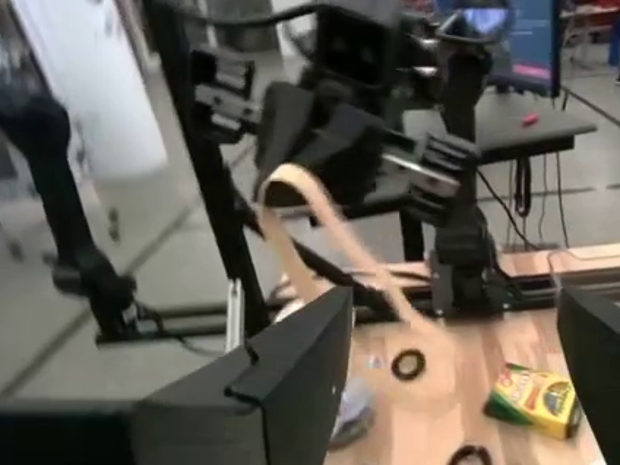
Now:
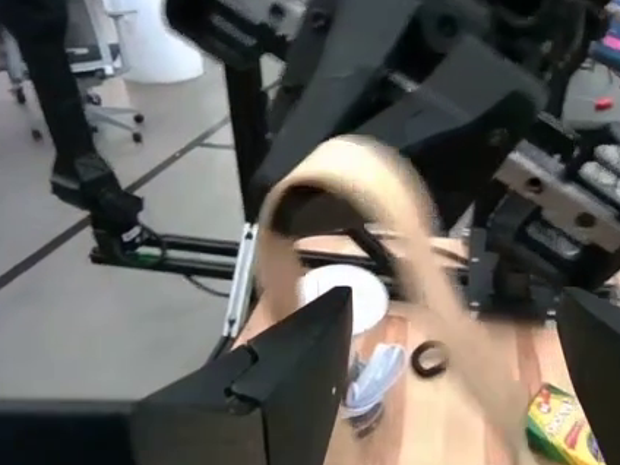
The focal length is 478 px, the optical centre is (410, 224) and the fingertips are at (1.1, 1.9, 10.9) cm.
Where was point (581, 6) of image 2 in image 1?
[405, 73]
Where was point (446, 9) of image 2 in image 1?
[330, 93]
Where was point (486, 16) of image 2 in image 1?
[349, 92]
